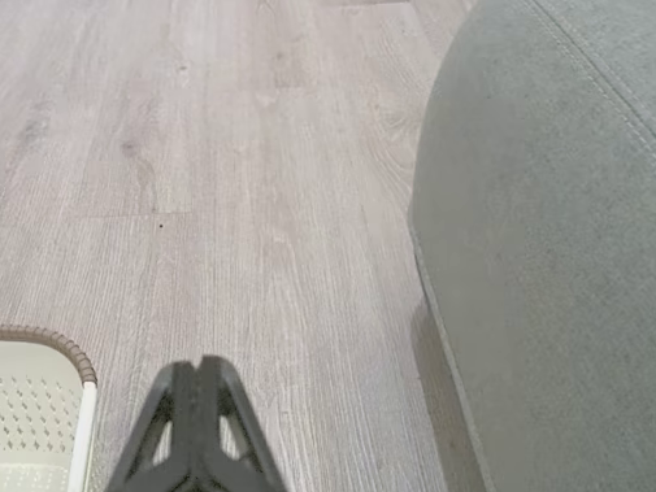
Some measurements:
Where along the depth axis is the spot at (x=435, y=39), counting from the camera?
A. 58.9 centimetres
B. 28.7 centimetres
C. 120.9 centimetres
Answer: C
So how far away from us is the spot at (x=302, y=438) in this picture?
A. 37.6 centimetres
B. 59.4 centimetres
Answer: B
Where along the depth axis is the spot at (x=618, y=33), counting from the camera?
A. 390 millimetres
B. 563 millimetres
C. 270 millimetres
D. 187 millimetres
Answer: A
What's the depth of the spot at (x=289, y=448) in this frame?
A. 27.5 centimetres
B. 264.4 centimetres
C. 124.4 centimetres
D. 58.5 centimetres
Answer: D
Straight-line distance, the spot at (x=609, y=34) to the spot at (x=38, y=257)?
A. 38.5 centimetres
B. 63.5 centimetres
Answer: B
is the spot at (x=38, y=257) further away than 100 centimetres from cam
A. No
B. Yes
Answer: A
